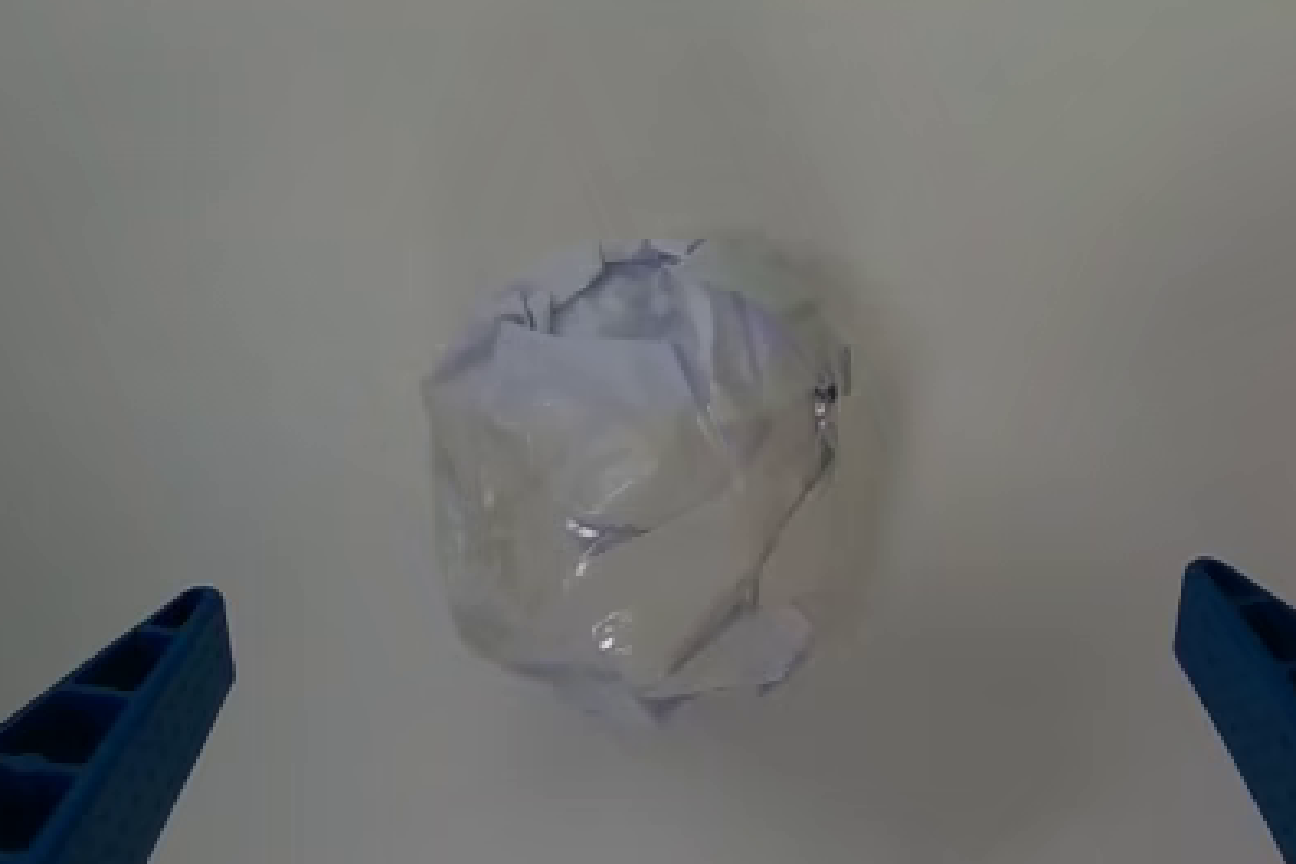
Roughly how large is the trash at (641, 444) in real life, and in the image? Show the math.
Real span ≈ 7.1 cm
Edge pixels: (631, 251), (656, 715)
Span in pixels = √((656 − 631)² + (715 − 251)²) = 465 px
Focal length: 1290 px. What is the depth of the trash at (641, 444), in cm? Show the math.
Depth = focal length × real span / span in pixels = 1290 × 7.1 / 465 = 19.7 cm
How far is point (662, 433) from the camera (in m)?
0.183
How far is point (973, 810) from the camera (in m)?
0.244
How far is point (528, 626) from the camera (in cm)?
18.9
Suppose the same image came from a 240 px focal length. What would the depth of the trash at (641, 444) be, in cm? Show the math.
Depth = focal length × real span / span in pixels = 240 × 7.1 / 465 = 3.7 cm
